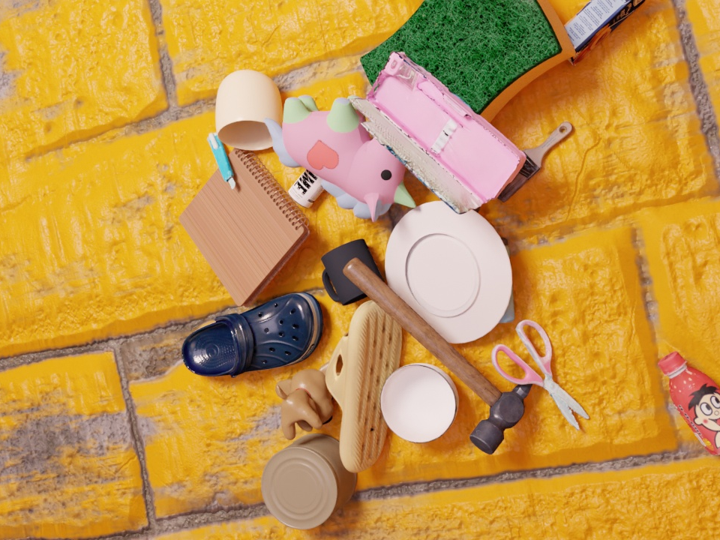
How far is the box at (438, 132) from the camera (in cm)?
87.9
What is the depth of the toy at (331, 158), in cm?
97.5
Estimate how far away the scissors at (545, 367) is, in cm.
97.3
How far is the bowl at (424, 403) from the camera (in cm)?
100.6
